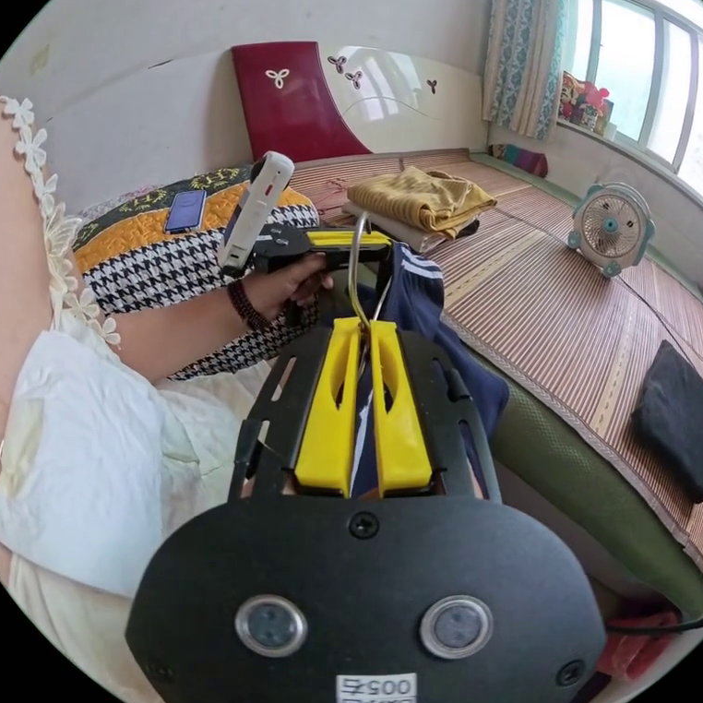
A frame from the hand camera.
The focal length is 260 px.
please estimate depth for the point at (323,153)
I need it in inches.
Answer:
36.4 inches.
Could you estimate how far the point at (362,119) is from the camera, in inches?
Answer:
35.6 inches.
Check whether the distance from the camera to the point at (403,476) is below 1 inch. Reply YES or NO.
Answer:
NO.
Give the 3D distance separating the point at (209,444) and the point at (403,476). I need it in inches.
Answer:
10.2 inches.
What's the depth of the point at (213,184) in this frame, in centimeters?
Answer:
63.2 centimeters.
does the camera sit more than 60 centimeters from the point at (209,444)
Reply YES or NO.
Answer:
NO.
